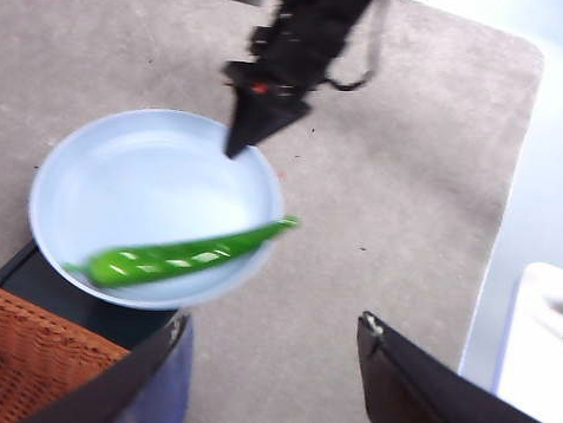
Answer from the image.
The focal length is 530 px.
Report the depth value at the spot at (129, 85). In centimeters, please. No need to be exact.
~70 cm
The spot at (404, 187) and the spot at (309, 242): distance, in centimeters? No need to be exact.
~15 cm
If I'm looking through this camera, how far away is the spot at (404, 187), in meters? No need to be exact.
~0.64 m
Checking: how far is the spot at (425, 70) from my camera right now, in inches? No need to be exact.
~31 in
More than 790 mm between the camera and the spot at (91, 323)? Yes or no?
no
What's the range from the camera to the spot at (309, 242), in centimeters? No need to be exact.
~57 cm
